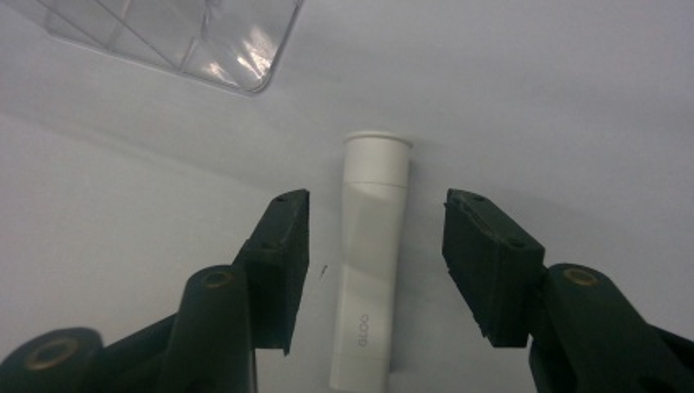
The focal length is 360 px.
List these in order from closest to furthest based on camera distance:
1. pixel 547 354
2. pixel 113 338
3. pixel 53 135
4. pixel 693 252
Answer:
pixel 547 354
pixel 693 252
pixel 113 338
pixel 53 135

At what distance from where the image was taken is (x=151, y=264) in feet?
0.518

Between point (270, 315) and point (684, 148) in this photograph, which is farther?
point (684, 148)

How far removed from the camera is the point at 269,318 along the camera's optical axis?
7.2 centimetres

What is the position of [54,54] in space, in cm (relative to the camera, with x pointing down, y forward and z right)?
(-7.3, 18.3, -15.1)

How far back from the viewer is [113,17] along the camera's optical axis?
0.593 feet

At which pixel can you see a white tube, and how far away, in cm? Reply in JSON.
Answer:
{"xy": [372, 264], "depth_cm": 13.1}

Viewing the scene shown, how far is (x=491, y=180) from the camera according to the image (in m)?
0.141

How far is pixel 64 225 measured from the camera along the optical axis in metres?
0.167

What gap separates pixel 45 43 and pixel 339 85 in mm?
161

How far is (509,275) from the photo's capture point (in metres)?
0.070

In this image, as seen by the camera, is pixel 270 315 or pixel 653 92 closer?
pixel 270 315

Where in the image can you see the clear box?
(175, 36)

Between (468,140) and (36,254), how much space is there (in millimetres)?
204

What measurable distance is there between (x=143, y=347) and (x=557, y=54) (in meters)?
0.170

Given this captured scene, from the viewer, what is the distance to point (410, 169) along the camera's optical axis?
0.147m

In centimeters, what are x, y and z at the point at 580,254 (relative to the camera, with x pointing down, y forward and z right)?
(2.2, 13.3, 8.8)

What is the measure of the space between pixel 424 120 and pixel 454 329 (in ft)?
0.277

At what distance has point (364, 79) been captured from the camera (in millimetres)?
156
